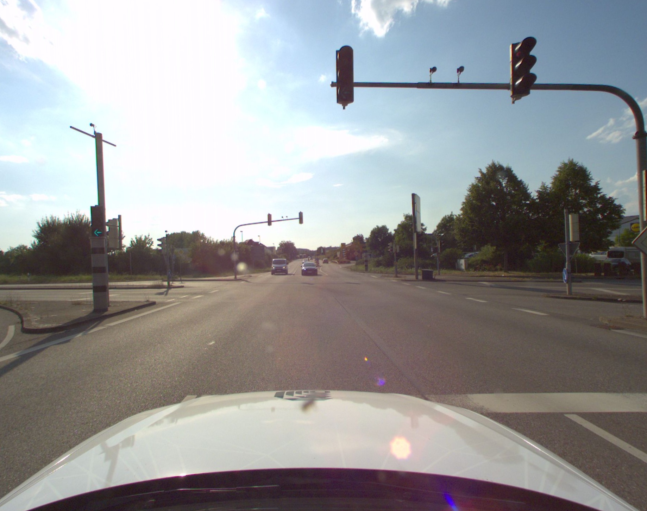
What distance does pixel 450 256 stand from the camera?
1709 inches

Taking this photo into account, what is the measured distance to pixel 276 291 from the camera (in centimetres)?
1861

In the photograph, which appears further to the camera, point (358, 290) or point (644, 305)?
point (358, 290)

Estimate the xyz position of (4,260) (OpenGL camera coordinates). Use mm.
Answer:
(-54859, -890, -54415)

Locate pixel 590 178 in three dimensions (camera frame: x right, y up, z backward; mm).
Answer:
(21261, 6059, -29344)

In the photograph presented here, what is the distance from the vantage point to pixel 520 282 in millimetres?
22807

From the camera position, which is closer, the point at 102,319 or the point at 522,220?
the point at 102,319

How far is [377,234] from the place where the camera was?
73454 millimetres

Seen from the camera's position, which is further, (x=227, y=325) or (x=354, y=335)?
(x=227, y=325)

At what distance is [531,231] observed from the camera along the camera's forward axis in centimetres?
2949

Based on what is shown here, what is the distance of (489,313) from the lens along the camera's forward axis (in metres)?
10.1

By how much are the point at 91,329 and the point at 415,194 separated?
73.5 feet

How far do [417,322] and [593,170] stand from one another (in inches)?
1149

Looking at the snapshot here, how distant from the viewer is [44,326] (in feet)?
25.6

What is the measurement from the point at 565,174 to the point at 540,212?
3372 millimetres

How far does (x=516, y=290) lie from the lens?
17.6 metres

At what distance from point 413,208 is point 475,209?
27.0 feet

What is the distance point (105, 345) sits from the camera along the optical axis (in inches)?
247

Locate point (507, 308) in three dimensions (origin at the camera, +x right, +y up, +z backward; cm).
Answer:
(567, -163, -1110)

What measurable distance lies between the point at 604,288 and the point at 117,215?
23413 mm

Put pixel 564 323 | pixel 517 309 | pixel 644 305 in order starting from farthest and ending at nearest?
pixel 644 305
pixel 517 309
pixel 564 323

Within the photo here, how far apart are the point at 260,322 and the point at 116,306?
6.58 metres

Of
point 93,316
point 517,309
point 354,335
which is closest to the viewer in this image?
point 354,335
